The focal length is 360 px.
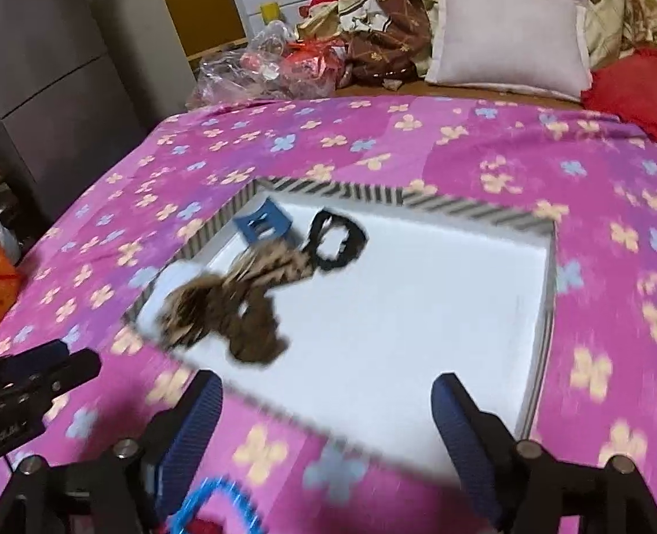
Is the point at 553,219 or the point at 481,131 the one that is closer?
the point at 553,219

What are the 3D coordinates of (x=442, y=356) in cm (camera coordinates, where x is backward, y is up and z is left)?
(-23.6, -6.2, -8.1)

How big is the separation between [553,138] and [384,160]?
246 mm

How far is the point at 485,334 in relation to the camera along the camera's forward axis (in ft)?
0.783

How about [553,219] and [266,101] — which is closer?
[553,219]

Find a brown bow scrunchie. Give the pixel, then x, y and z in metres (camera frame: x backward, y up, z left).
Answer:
(236, 304), at (-0.289, -0.031, 0.077)

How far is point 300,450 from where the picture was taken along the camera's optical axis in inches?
8.28

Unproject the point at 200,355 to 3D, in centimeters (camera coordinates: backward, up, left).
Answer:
(-28.3, -7.5, 11.0)

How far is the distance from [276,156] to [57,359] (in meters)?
0.429

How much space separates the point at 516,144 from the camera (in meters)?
0.397

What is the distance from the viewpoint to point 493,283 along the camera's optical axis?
26.8 cm

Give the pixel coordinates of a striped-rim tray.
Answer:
(541, 293)

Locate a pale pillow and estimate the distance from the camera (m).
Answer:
[507, 38], 0.625 m

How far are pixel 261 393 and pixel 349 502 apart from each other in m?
0.104

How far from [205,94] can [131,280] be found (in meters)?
0.643

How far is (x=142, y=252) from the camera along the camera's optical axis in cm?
42.8

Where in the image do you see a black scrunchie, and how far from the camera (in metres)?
(336, 241), 0.346 metres

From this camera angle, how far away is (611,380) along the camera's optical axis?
0.183 m

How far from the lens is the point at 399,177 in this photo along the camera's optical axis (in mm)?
401

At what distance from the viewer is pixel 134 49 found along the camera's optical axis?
1.313m

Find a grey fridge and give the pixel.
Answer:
(33, 61)

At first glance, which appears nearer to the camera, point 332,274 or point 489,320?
point 489,320
